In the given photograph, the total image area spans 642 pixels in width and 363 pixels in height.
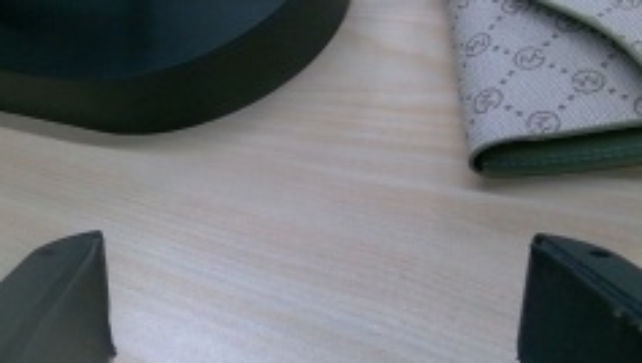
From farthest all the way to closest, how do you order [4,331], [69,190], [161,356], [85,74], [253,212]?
[85,74] > [69,190] > [253,212] > [161,356] > [4,331]

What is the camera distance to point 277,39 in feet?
0.71

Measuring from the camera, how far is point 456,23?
0.21 metres

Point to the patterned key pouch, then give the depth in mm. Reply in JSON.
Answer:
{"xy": [578, 33], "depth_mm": 187}

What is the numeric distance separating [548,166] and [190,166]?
0.390 feet

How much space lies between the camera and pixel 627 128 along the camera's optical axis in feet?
0.58

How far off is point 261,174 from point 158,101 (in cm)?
4.9

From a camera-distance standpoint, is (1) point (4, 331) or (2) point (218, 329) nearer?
(1) point (4, 331)

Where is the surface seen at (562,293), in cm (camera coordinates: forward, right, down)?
(8.8, 3.5, 1.7)

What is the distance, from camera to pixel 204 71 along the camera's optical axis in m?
0.21

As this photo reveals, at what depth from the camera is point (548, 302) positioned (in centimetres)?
9.2

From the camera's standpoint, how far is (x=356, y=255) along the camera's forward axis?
7.00 inches

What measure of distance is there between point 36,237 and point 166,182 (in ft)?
0.17

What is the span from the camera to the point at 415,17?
24.2 cm

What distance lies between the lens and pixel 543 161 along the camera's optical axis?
17.8 centimetres

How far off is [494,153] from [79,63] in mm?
189

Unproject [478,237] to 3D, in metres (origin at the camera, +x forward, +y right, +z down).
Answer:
(0.174, 0.045, 0.016)

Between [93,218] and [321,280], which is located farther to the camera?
[93,218]
